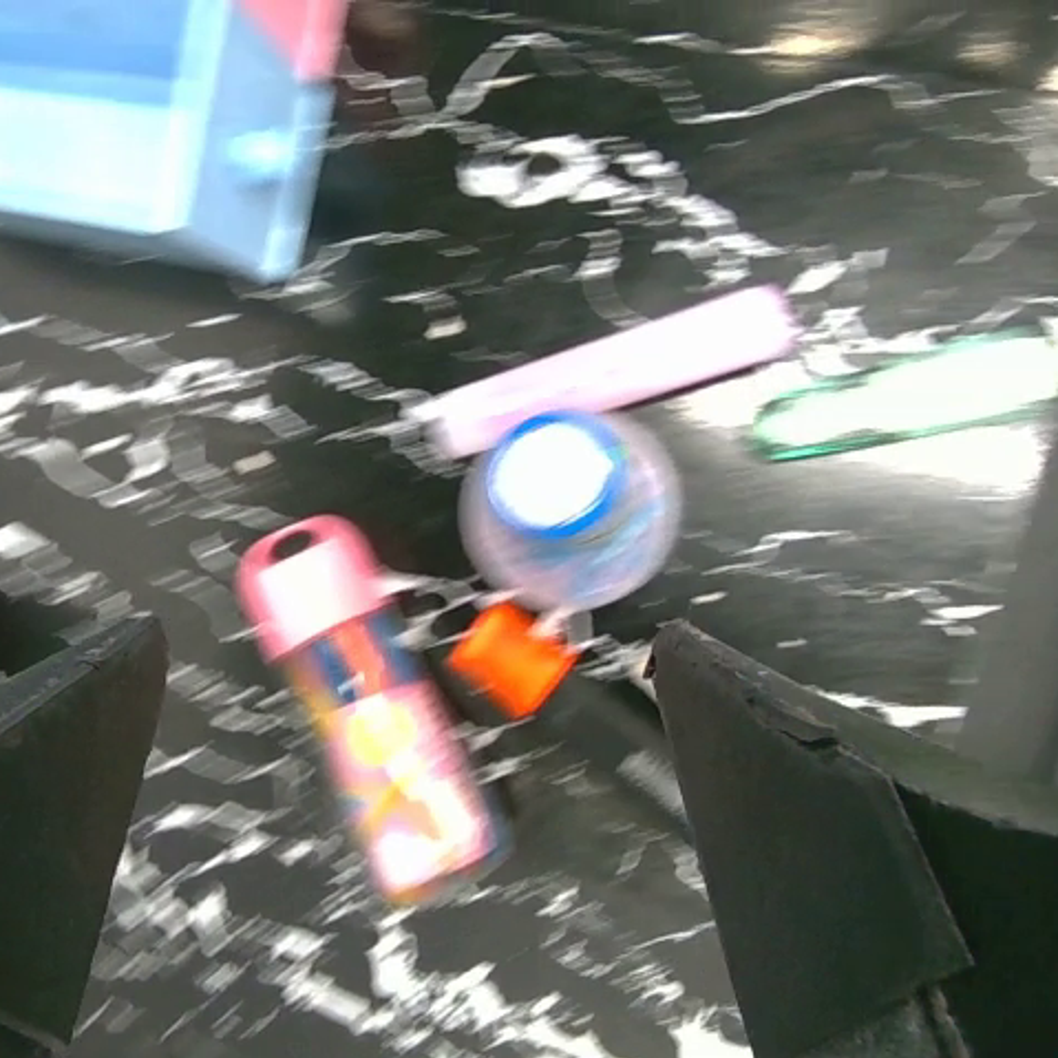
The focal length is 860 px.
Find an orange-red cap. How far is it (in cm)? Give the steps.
Pixel: (517, 663)
Edges: (471, 627), (551, 691)
Size in pixels = √((551 - 471)² + (691 - 627)²) = 102 px
Real size ≈ 3.4 cm
Depth = focal length · real size / size in pixels = 860 · 3.4 / 102 = 28.7 cm
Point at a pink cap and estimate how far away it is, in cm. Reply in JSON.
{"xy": [297, 595], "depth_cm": 29.1}
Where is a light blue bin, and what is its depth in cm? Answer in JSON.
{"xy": [131, 127], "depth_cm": 34.8}
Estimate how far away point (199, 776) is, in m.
0.344
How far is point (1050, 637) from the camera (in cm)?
26.4
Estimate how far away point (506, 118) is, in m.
0.309
